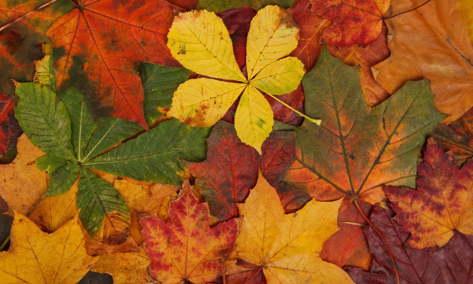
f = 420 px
> open gripper how much for the pale yellow leaflet at 203,45? Use m. Roughly is fine.
0.04 m
> In three-dimensional space, how far apart are the pale yellow leaflet at 203,45 and the leaf stem at 297,111? Use m. Roughly is fine.
0.09 m
> Estimate the actual length of the pale yellow leaflet at 203,45. Use m. Roughly is fine.
0.07 m
> What is the distance between the camera and the pale yellow leaflet at 203,45? Use m. Roughly is fine.
0.31 m
> Checking: how far is the leaf stem at 297,111 from my camera right now? Use m. Roughly is fine.
0.33 m
